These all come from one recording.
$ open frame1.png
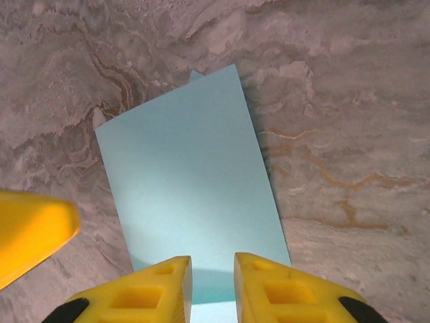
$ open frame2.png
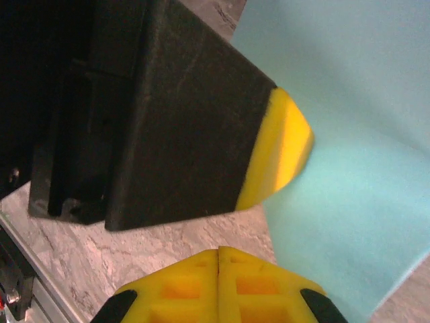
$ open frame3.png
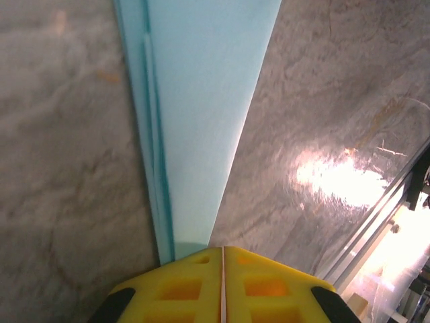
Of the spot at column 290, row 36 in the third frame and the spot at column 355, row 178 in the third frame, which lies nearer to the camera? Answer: The spot at column 290, row 36 in the third frame.
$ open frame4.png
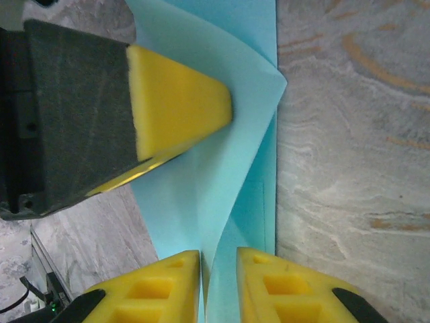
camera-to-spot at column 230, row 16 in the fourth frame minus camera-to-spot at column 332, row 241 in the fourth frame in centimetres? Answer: Roughly 2.1cm.
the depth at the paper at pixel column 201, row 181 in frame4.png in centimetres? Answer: I'd say 11.7cm.
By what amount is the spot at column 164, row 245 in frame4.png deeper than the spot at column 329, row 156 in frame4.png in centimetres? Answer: Looks like 7.1cm.
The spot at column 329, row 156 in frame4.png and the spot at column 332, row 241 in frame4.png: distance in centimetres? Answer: Roughly 2.6cm.
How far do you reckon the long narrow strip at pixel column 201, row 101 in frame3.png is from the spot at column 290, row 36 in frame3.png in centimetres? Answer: Just about 3.8cm.
